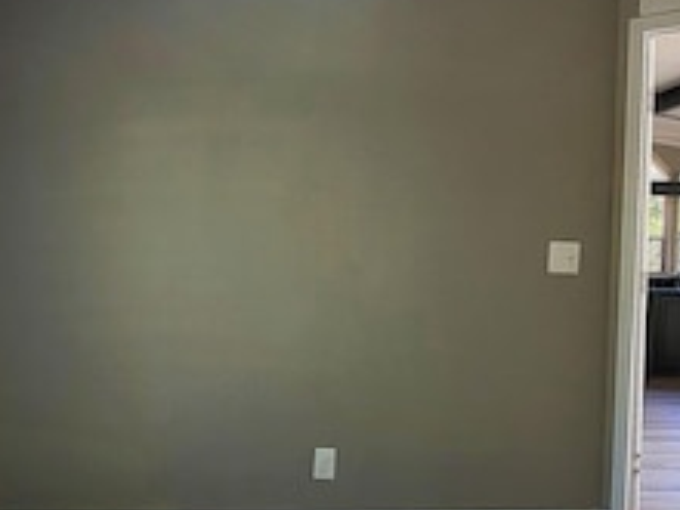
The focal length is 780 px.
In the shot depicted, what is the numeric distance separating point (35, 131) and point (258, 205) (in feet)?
2.93

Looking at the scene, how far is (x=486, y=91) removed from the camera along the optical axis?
3099 millimetres

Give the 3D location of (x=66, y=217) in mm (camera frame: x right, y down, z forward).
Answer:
(-1066, -135, 2994)

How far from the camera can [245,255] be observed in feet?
10.00

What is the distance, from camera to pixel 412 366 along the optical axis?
310 centimetres

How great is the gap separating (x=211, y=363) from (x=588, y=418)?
1.54 meters

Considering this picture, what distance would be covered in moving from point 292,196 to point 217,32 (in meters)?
0.68

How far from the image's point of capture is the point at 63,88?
2.99 metres

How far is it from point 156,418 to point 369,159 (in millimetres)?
1328

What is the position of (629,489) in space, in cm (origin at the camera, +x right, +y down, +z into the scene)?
(116, 96, 312)

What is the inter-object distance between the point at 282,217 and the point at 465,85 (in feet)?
2.88

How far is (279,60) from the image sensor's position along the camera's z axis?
9.99 feet

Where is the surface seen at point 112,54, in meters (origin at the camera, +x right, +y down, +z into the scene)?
(-0.88, -0.76, 3.01)

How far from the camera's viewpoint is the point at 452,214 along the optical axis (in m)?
3.10

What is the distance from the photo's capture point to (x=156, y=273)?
9.93ft

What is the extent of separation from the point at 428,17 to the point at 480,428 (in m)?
1.63

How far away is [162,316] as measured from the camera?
3.03 metres

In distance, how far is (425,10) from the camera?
308cm
